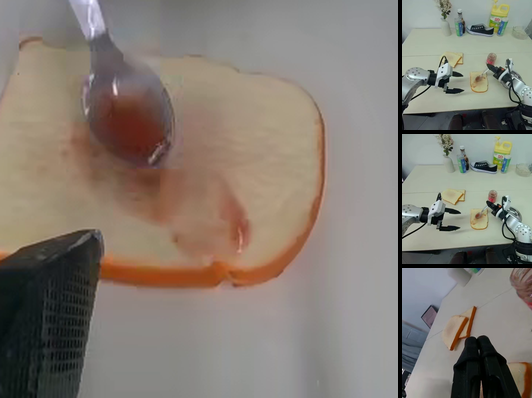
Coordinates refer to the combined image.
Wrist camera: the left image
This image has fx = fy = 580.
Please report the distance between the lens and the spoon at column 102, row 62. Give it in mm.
It's roughly 196mm from the lens.

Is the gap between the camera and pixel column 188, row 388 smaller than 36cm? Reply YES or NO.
YES

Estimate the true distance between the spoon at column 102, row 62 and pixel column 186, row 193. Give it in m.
Estimated: 0.055m.

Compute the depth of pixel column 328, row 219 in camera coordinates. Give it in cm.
Somewhere near 22.1cm.

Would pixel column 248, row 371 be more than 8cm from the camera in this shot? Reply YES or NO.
YES

